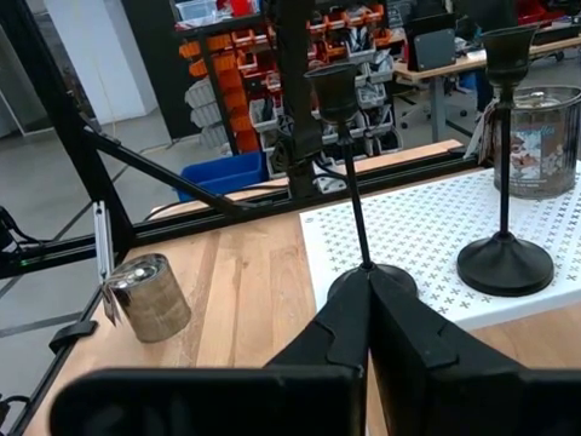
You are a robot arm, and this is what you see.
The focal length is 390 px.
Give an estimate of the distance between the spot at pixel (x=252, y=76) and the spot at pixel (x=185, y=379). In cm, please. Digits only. 249
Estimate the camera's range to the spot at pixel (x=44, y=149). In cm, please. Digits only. 553
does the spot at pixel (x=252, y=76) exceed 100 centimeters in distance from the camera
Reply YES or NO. YES.
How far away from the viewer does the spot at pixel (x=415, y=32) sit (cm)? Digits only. 206
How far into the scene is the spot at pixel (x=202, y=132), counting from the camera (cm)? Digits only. 283
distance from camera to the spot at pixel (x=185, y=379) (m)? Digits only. 0.04
